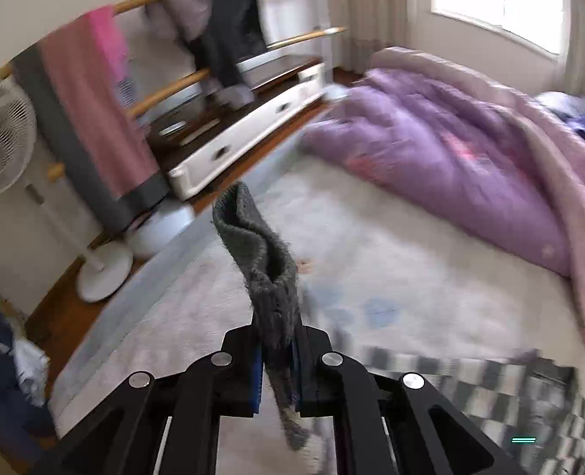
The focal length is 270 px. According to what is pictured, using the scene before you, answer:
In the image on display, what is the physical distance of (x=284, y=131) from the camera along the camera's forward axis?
5.266 feet

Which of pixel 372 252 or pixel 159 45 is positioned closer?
pixel 372 252

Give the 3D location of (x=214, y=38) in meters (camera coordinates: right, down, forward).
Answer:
(-0.319, -0.859, 0.870)

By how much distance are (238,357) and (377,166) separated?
1.868 ft

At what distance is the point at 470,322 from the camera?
394 millimetres

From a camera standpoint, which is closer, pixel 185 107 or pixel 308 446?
pixel 308 446

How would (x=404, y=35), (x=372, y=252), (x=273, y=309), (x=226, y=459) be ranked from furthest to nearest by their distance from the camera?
(x=404, y=35) > (x=372, y=252) > (x=226, y=459) > (x=273, y=309)

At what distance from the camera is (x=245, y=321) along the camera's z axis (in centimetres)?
42.2

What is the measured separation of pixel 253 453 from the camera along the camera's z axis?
0.950 feet

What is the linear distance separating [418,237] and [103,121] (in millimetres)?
1011

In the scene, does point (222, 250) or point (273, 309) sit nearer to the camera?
point (273, 309)

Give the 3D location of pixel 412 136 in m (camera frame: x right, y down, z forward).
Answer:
(0.304, -0.254, 0.587)

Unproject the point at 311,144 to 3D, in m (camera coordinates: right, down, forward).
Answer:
(0.053, -0.245, 0.670)

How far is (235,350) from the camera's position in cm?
8.6

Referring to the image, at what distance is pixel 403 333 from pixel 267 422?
0.261 metres

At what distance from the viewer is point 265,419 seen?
1.065 feet

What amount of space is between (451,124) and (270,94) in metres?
1.112

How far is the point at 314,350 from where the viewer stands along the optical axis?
87 millimetres

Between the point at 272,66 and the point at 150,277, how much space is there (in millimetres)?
1735

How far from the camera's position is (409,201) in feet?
1.880

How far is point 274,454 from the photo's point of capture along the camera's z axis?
28.8 centimetres

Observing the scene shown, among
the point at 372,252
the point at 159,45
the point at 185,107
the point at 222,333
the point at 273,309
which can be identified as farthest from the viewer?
the point at 185,107

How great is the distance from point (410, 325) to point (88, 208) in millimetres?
1096
